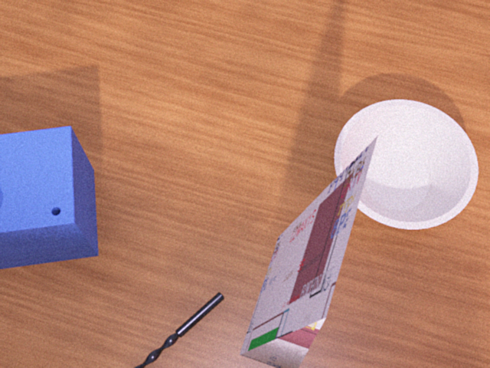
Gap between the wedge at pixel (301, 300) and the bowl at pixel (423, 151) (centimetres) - 2.3 centimeters
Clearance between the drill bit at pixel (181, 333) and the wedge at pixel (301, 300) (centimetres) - 1.9 centimeters
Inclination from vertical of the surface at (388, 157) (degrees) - 90°
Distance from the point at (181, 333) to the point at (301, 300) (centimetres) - 12.5 centimeters
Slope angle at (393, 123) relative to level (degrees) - 56°
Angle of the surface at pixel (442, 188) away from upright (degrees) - 34°
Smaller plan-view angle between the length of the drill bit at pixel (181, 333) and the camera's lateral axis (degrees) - 42°
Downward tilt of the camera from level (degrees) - 67°
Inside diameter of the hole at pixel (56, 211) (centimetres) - 0.5 centimeters
